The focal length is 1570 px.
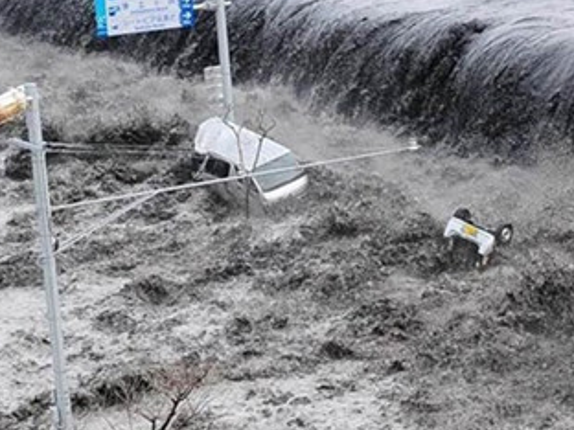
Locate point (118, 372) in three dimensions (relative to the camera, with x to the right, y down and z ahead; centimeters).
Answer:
(-267, 251, 2563)

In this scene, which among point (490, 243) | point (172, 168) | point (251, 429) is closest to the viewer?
point (251, 429)

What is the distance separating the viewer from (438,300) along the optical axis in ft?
89.0

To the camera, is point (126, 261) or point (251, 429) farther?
point (126, 261)

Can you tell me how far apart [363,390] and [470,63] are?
14.2 metres

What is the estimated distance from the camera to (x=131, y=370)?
84.0ft

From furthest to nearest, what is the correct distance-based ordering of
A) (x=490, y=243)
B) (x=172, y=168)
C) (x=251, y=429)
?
1. (x=172, y=168)
2. (x=490, y=243)
3. (x=251, y=429)

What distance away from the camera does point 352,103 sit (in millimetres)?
39137

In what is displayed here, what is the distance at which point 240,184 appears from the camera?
32758mm

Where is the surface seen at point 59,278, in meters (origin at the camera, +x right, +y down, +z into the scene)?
(-4.25, 1.19, 30.32)

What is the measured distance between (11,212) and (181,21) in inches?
298

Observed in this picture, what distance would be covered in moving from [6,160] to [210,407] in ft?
51.4

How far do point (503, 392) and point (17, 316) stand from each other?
9716mm

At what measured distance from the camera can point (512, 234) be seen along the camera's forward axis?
29011 mm

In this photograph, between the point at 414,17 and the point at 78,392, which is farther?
the point at 414,17

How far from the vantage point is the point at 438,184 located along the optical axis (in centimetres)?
3365

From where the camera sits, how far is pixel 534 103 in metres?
34.4

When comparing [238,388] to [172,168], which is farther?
[172,168]

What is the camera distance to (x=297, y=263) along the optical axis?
29.9 m

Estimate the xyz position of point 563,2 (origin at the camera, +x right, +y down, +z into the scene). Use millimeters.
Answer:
(7288, -5618, 41048)

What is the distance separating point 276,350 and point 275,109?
47.6ft

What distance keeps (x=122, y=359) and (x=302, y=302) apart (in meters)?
3.59

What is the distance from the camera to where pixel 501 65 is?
118 ft
